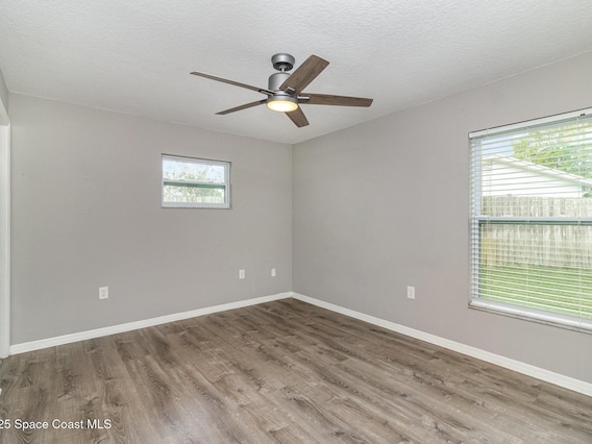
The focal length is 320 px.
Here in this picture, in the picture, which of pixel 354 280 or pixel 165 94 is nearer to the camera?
pixel 165 94

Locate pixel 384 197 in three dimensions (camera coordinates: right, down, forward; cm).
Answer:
(105, -29, 371)

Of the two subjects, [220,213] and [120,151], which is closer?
[120,151]

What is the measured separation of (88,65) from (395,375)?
351cm

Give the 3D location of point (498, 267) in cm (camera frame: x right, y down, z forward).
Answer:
(184, 41, 279)

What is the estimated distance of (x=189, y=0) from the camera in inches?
69.8

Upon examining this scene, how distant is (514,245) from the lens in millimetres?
2693

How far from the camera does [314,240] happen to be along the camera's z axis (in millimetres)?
4735

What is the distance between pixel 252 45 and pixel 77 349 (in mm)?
3231

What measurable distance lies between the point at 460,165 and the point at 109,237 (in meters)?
3.76

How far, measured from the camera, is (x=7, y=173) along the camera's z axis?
301 cm

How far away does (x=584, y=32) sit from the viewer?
199 centimetres

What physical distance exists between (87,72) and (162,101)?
717mm

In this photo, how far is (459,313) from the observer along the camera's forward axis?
2975mm

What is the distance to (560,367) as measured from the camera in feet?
7.70

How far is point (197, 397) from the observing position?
7.54 feet

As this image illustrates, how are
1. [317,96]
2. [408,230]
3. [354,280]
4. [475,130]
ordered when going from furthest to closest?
[354,280] > [408,230] > [475,130] > [317,96]

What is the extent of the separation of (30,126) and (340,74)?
3025mm

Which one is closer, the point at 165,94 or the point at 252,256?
the point at 165,94

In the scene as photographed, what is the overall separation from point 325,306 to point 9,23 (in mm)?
4123

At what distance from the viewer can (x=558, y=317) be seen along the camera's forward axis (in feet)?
7.94

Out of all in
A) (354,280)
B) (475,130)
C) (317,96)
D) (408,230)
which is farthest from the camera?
(354,280)

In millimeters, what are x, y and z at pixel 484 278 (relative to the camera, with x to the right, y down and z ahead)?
(1748, 526, 2863)
